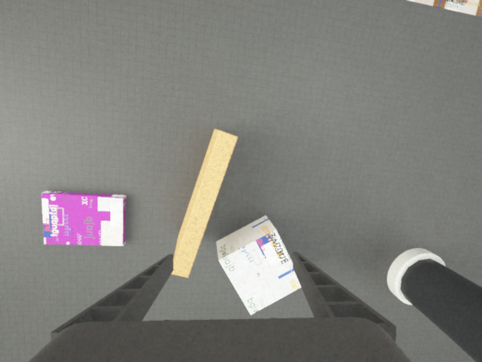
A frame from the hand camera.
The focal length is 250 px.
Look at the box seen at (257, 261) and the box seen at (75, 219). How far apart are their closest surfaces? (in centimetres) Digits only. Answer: 12
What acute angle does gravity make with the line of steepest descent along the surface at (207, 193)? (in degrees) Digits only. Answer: 90
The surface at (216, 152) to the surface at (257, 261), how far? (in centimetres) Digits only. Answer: 15
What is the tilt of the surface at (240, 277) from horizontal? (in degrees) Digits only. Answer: 0
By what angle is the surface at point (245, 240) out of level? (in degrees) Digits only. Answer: 90
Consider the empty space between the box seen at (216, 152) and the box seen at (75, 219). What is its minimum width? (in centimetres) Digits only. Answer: 7
